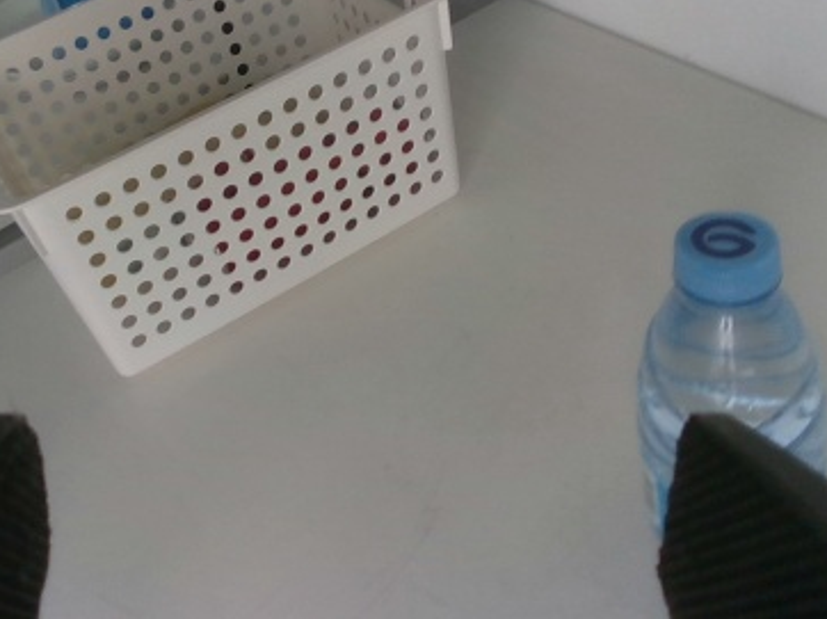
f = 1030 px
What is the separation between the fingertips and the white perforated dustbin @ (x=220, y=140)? About 40.6 centimeters from the white perforated dustbin @ (x=220, y=140).
